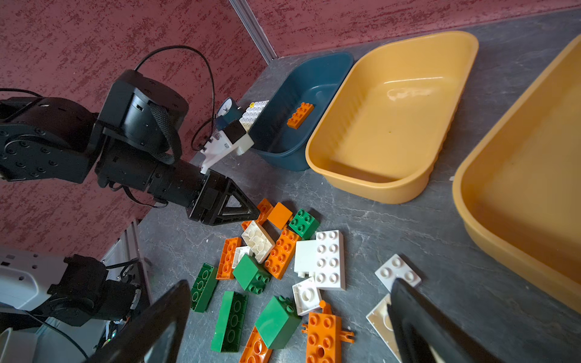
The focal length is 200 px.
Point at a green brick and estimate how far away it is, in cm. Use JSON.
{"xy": [279, 320], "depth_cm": 23.2}
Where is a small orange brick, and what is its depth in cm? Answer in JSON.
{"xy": [295, 121], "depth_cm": 44.9}
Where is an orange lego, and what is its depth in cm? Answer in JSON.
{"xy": [233, 242], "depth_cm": 37.0}
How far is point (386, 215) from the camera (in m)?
0.261
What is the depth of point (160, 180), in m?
0.257
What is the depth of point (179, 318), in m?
0.086
